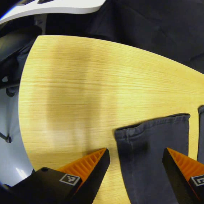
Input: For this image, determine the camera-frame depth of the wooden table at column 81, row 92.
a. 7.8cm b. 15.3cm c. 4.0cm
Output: b
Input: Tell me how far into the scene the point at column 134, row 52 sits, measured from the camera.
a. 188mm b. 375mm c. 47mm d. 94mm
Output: a
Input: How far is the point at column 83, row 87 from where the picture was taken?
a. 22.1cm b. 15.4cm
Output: b
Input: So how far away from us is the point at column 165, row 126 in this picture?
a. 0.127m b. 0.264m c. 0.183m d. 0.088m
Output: c
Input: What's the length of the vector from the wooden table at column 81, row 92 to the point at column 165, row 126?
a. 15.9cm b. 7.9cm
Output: a
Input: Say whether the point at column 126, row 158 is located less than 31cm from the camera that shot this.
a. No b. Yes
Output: b
